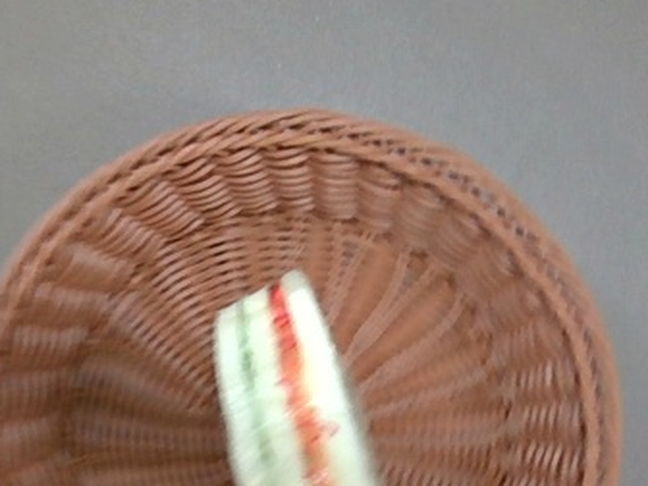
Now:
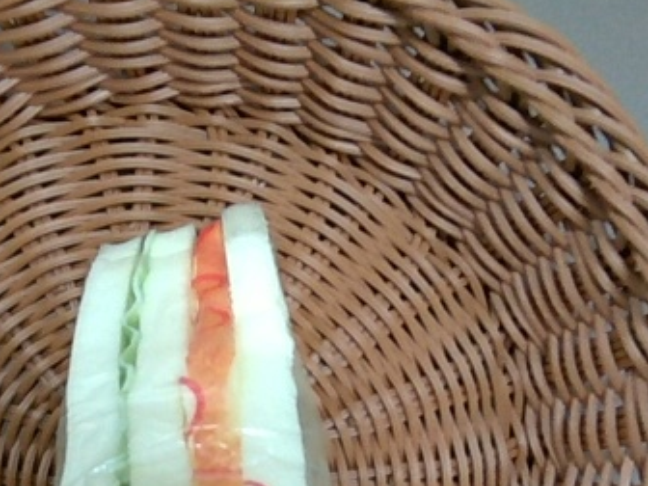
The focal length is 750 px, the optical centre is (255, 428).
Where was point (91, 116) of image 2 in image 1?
[196, 234]
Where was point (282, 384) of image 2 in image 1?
[330, 372]
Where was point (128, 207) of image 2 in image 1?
[226, 283]
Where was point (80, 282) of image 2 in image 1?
[208, 332]
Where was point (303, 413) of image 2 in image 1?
[345, 384]
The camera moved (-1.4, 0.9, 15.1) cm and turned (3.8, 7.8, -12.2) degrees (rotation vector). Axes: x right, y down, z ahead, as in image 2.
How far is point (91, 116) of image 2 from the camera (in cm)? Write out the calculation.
Match in image 1: (196, 234)
Lens distortion: small
With the camera's turn undone = (196, 234) rotated by (-3.8, -7.8, 12.2) degrees = (132, 264)
Disparity in y = 264 - 116 = 148 px
Pixels from centre = 264 - 428 = -164 px
Depth = (focal length × move down - pixels from centre × move ahead) / disparity = (750 × 0.9 - (-164) × 15.1) / 148 = (675 - (-2476.4)) / 148 = 3151.4 / 148 = 21.3 cm
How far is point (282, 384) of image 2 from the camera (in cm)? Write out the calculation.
Match in image 1: (330, 372)
Lens distortion: small
With the camera's turn undone = (330, 372) rotated by (-3.8, -7.8, 12.2) degrees = (233, 428)
Disparity in x = 233 - 282 = -49 px
Pixels from centre = 233 - 255 = -22 px
Depth = (focal length × move right - pixels from centre × move ahead) / disparity = (750 × (-1.4) - (-22) × 15.1) / (-49) = (-1050 - (-332.2)) / (-49) = -717.8 / (-49) = 14.6 cm
